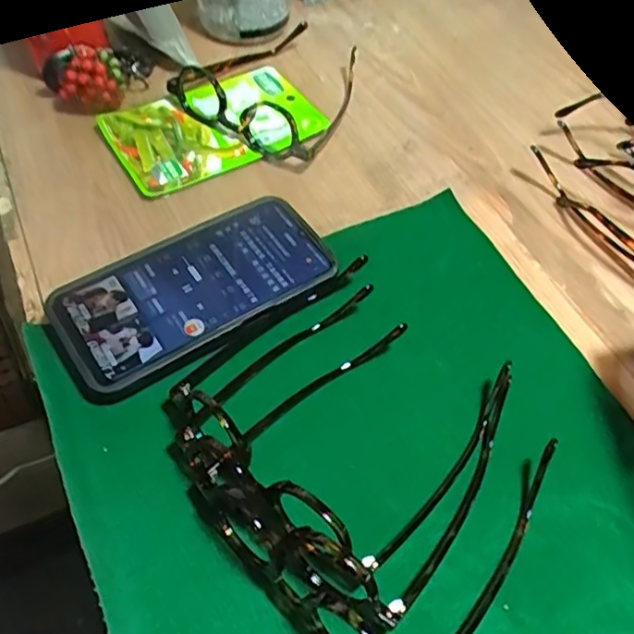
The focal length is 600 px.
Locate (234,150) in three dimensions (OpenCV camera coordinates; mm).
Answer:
(-63, -128, 460)

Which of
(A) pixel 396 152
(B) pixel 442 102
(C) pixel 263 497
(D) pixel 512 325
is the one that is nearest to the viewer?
(C) pixel 263 497

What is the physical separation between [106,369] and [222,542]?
112mm

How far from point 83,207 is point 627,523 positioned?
0.377 metres

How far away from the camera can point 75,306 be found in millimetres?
346

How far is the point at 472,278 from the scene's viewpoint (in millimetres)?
395

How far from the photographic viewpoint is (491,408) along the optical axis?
332 millimetres

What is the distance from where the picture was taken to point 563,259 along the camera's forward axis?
0.418m

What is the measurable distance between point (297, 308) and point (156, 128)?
21.6 centimetres

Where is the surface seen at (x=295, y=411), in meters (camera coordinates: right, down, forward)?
(-0.012, 0.052, 0.332)

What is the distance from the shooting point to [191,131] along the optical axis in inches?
18.55

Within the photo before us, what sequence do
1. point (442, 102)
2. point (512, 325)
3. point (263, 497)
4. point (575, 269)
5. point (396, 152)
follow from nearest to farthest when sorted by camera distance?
1. point (263, 497)
2. point (512, 325)
3. point (575, 269)
4. point (396, 152)
5. point (442, 102)

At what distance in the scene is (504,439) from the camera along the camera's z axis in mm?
323

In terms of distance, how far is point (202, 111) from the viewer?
478 millimetres

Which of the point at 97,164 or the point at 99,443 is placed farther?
the point at 97,164

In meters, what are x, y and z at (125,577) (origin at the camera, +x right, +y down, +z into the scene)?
(-0.090, 0.122, 0.281)

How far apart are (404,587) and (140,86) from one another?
45.1 centimetres

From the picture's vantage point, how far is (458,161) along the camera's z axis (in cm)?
47.1

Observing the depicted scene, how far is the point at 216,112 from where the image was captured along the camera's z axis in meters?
0.484

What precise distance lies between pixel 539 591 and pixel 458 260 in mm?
206

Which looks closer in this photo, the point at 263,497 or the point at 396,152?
the point at 263,497

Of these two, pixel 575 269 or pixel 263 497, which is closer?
pixel 263 497

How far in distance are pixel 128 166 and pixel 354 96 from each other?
206 millimetres
